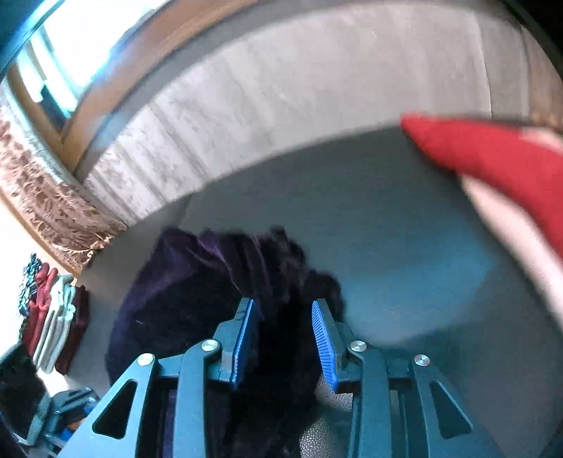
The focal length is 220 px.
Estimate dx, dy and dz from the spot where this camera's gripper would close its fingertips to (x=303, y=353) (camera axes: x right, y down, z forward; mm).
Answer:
(15, 46, 24)

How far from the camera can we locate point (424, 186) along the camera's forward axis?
0.670ft

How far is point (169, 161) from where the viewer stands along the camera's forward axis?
0.46 metres

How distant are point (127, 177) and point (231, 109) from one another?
14.90 inches

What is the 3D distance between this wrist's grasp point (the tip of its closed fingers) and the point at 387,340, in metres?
0.08

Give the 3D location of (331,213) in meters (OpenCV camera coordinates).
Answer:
(0.056, -0.038, 0.242)

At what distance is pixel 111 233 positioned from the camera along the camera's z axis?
599mm

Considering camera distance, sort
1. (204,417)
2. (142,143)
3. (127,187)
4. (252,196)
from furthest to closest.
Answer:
(127,187) → (142,143) → (252,196) → (204,417)

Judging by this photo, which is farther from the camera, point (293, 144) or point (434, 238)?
point (293, 144)

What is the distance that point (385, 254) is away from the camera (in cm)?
18.1

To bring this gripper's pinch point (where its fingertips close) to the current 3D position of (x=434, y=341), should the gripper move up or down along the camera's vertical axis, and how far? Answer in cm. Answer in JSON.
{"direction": "down", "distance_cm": 3.3}

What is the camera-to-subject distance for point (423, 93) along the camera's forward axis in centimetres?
28.2

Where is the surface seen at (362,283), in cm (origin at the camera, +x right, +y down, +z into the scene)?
(6.9, 3.1, 17.6)

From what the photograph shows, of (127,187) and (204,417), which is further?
(127,187)

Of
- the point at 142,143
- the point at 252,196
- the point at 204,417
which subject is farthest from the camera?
the point at 142,143

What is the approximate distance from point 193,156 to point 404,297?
1.620ft

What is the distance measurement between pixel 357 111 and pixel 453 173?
0.786 feet

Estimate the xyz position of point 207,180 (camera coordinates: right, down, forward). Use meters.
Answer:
(-0.184, -0.164, 0.498)

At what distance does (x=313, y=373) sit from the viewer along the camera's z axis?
0.464 ft

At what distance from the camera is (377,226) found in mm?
203

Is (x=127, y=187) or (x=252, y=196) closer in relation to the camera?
(x=252, y=196)

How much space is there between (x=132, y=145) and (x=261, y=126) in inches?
13.54

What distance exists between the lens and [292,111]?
0.36m

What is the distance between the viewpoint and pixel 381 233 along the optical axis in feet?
0.64

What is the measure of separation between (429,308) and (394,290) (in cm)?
3.3

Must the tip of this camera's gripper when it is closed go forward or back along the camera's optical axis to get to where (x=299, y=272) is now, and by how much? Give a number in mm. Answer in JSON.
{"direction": "forward", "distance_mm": 72}

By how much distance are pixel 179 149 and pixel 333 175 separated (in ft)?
1.20
